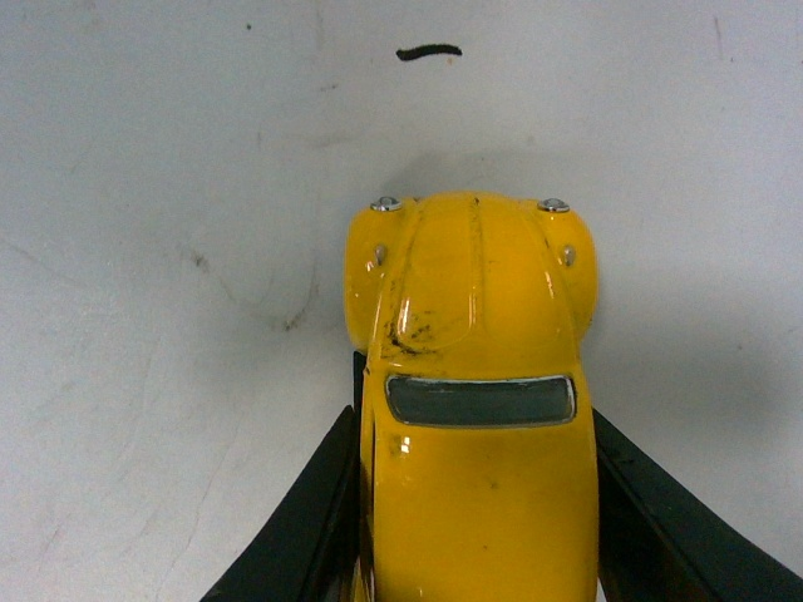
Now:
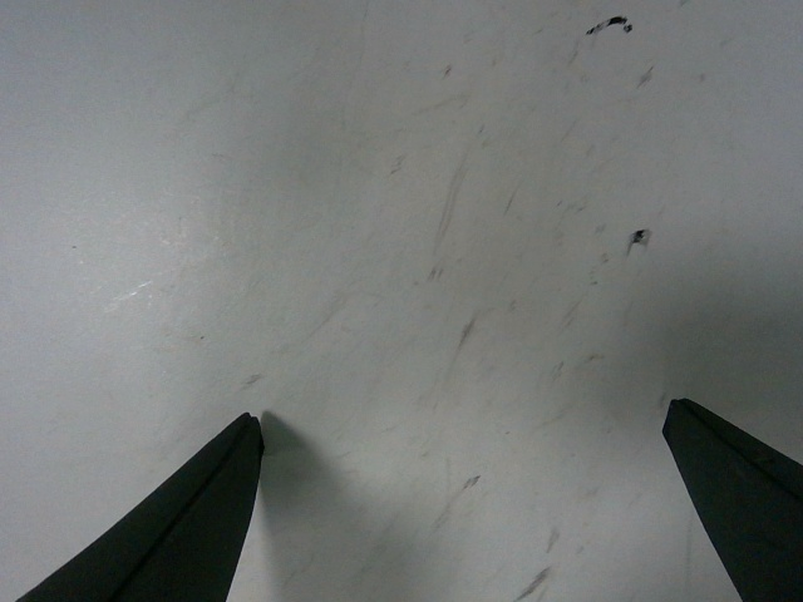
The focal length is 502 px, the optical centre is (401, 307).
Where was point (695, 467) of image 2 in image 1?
on the gripper
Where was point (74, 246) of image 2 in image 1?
out of view
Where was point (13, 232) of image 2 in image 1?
out of view
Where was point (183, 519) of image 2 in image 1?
on the gripper
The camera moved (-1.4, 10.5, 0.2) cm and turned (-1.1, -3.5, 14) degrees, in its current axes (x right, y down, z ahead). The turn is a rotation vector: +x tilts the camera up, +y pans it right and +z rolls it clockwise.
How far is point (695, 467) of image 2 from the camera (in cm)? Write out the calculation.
In image 1: it moves with the camera, so can't triangulate
Depth: about 8.9 cm
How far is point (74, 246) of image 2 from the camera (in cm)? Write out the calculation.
In image 1: out of view, so can't triangulate
Depth: about 10.0 cm
